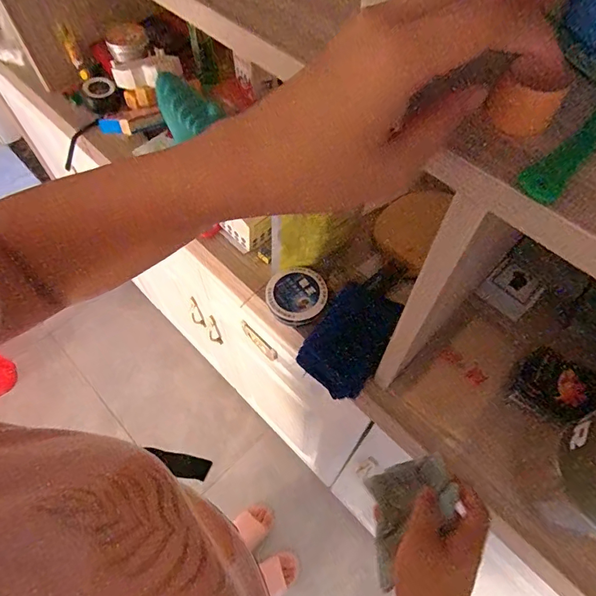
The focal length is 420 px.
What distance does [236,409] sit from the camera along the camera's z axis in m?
1.460

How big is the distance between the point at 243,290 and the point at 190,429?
99.3cm

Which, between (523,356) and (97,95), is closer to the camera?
(523,356)

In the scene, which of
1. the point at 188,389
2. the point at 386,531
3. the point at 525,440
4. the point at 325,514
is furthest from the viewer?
the point at 188,389

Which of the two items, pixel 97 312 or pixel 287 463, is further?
pixel 97 312

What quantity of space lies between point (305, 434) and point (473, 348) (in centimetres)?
74.0

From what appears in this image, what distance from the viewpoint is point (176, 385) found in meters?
1.518

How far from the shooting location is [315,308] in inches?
19.81

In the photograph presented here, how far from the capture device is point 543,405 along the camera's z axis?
459mm

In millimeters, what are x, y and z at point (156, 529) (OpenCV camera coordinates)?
(-72, 118, 217)

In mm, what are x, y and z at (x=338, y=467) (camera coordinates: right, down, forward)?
(108, 451, 1126)

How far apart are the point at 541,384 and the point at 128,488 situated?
0.437m

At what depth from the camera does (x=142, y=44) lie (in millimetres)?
728

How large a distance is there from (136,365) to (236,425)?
435 millimetres

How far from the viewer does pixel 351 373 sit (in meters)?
0.487

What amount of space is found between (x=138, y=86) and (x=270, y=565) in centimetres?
121.4

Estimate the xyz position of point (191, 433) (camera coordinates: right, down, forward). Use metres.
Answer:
(-0.367, 0.464, 1.454)

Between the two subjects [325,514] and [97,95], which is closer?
[97,95]

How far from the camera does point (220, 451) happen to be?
1417 mm

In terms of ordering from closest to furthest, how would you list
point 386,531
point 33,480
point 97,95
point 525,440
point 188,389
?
point 33,480, point 386,531, point 525,440, point 97,95, point 188,389

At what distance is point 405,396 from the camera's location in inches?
18.68

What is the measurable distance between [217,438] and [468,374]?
113.1 centimetres

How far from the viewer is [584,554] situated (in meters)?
0.407
